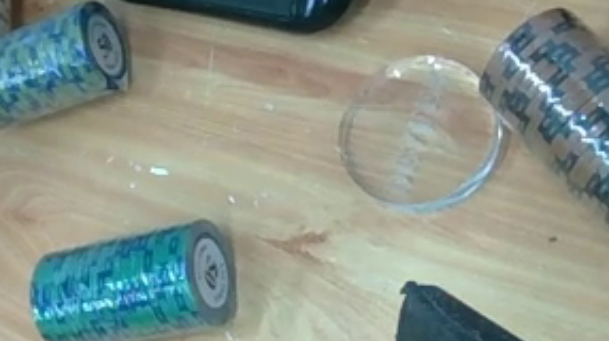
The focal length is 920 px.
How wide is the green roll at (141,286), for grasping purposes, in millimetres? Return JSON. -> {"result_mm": 36}
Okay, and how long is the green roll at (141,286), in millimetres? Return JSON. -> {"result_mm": 76}
